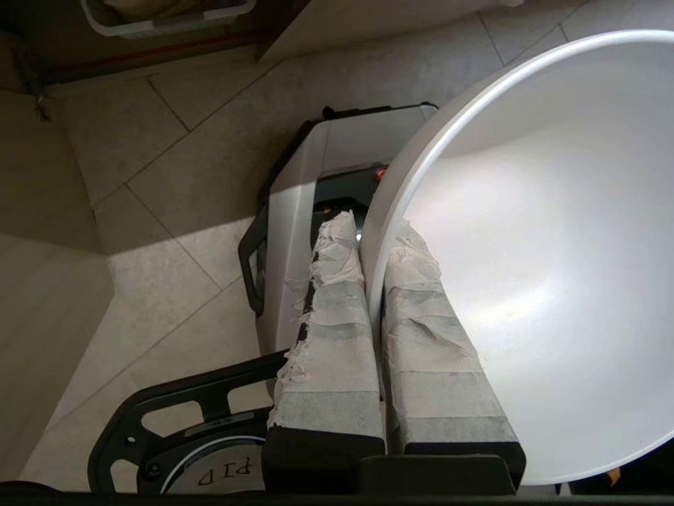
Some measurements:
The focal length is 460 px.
From where the picture was taken, the point at (353, 192) is about 84.9 cm away.
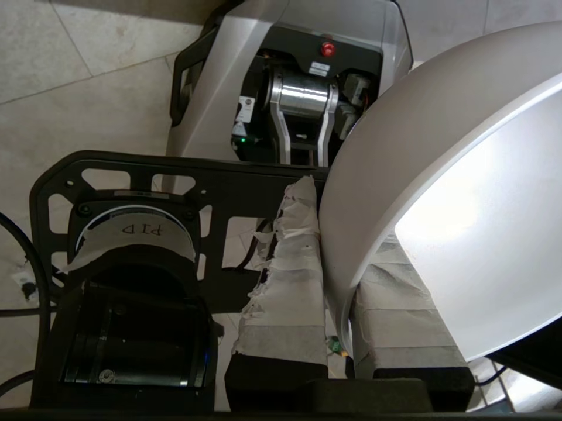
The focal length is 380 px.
From where the picture was taken, the point at (38, 138) is about 98.3 cm away.
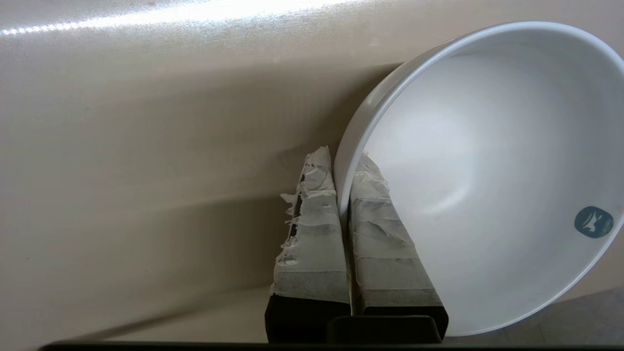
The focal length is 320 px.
From where the picture was taken, the point at (215, 51) is about 13.1 cm away.
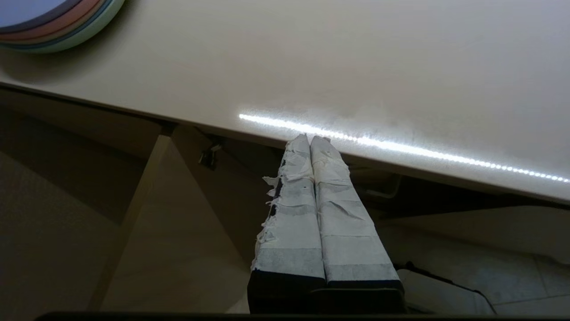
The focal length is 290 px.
From where the picture was taken, the table at (311, 66) is about 28.4 cm away.
